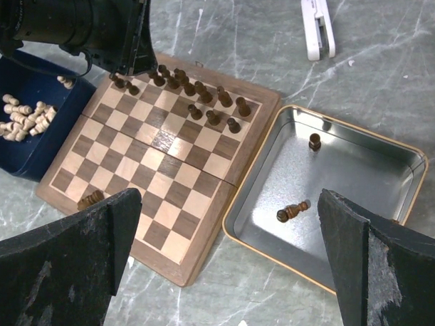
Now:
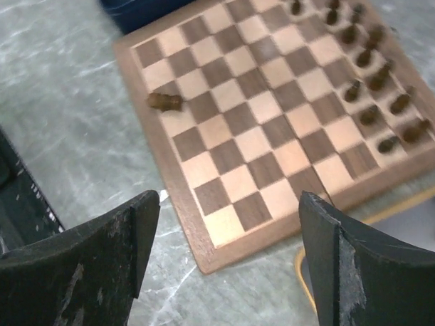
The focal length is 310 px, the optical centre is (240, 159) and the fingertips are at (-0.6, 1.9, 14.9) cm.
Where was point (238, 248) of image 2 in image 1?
[192, 253]
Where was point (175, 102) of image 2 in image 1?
[96, 196]
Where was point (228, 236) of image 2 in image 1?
[182, 251]
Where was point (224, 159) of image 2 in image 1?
[149, 206]
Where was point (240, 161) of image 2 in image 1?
[159, 200]
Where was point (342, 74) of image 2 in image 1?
[184, 106]
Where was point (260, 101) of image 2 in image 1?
[148, 157]
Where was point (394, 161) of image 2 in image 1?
[245, 132]
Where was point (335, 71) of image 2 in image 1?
[179, 108]
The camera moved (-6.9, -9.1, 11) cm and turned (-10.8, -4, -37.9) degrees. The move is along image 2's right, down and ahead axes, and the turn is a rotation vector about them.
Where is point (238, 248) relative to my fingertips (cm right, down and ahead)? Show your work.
In image 1: (192, 253)
Lens distortion: small
Corrected for the turn = (192, 253) rotated by (10.8, 4, 37.9) degrees = (186, 155)
Disparity in y = 155 − 248 = -93 px
Pixels from centre = 155 − 159 = -4 px
Depth = (focal length × move down − pixels from centre × move ahead) ÷ disparity = (310 × (-9.1) − (-4) × 11) ÷ (-93) = (-2821 − (-44)) ÷ (-93) = -2777 ÷ (-93) = 29.9 cm
Right of the camera = (x − centre x) × depth ÷ focal length = (238 − 240) × 29.9 ÷ 310 = -0.2 cm
Down from the camera = (y − centre y) × depth ÷ focal length = (248 − 159) × 29.9 ÷ 310 = 8.6 cm
Offset = (right, down, depth) − fingertips = (-0.2, 8.6, 29.9) − (-0.6, 1.9, 14.9) = (0.4, 6.7, 15.0) cm
Is that point where the fingertips would close? no
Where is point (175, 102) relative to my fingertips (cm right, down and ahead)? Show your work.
In image 1: (96, 196)
Lens distortion: small
Corrected for the turn = (96, 196) rotated by (10.8, 4, 37.9) degrees = (143, 52)
Disparity in y = 52 − 102 = -50 px
Pixels from centre = 52 − 159 = -107 px
Depth = (focal length × move down − pixels from centre × move ahead) ÷ disparity = (310 × (-9.1) − (-107) × 11) ÷ (-50) = (-2821 − (-1177)) ÷ (-50) = -1644 ÷ (-50) = 32.9 cm
Right of the camera = (x − centre x) × depth ÷ focal length = (175 − 240) × 32.9 ÷ 310 = -6.9 cm
Down from the camera = (y − centre y) × depth ÷ focal length = (102 − 159) × 32.9 ÷ 310 = -6.0 cm
Offset = (right, down, depth) − fingertips = (-6.9, -6.0, 32.9) − (-0.6, 1.9, 14.9) = (-6.3, -7.9, 18.0) cm
Is that point where the fingertips would close? no
